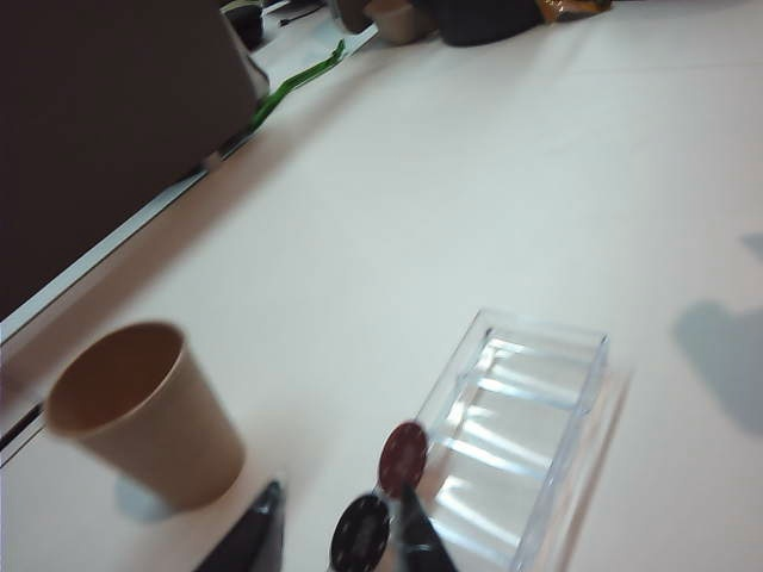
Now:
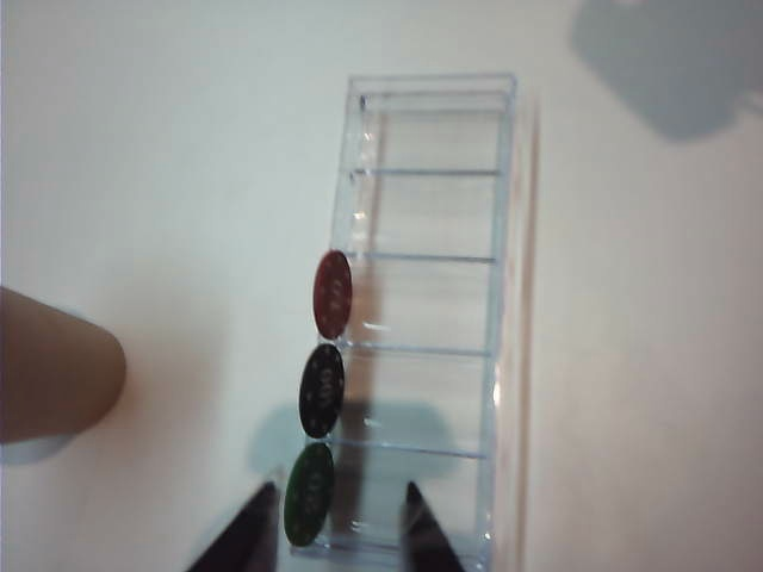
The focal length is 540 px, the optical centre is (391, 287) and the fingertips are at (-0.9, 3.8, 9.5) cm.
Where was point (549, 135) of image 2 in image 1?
[630, 395]
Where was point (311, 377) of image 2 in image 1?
[354, 514]
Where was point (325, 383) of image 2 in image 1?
[364, 534]
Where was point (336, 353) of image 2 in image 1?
[386, 513]
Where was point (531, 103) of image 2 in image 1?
[625, 371]
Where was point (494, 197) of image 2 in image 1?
[566, 429]
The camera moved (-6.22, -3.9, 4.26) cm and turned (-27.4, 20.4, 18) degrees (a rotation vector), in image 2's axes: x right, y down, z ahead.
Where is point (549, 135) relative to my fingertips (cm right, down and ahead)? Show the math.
Match in image 1: (630, 395)
Lens distortion: small
With the camera's turn undone = (630, 395) rotated by (27.4, -20.4, -18) degrees = (409, 87)
Parallax in x = 409 − 549 = -140 px
Pixels from centre = 409 − 391 = 18 px
Depth = (focal length × move right − pixels from centre × move ahead) ÷ parallax = (540 × (-6.22) − 18 × 4.26) ÷ (-140) = (-3358.8 − 76.68) ÷ (-140) = -3435.48 ÷ (-140) = 24.5 cm
Right of the camera = (x − centre x) × depth ÷ focal length = (549 − 391) × 24.5 ÷ 540 = 7.2 cm
Down from the camera = (y − centre y) × depth ÷ focal length = (135 − 287) × 24.5 ÷ 540 = -6.9 cm
From the fingertips = (right, down, depth) − fingertips = (7.2, -6.9, 24.5) − (-0.9, 3.8, 9.5) = (8.1, -10.7, 15.0) cm
Between the fingers? no
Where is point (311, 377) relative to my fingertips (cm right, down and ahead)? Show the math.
Match in image 1: (354, 514)
Lens distortion: small
With the camera's turn undone = (354, 514) rotated by (27.4, -20.4, -18) degrees = (192, 282)
Parallax in x = 192 − 311 = -119 px
Pixels from centre = 192 − 391 = -199 px
Depth = (focal length × move right − pixels from centre × move ahead) ÷ parallax = (540 × (-6.22) − (-199) × 4.26) ÷ (-119) = (-3358.8 − (-847.74)) ÷ (-119) = -2511.06 ÷ (-119) = 21.1 cm
Right of the camera = (x − centre x) × depth ÷ focal length = (311 − 391) × 21.1 ÷ 540 = -3.1 cm
Down from the camera = (y − centre y) × depth ÷ focal length = (377 − 287) × 21.1 ÷ 540 = 3.5 cm
From the fingertips = (right, down, depth) − fingertips = (-3.1, 3.5, 21.1) − (-0.9, 3.8, 9.5) = (-2.2, -0.3, 11.6) cm
Between the fingers? no
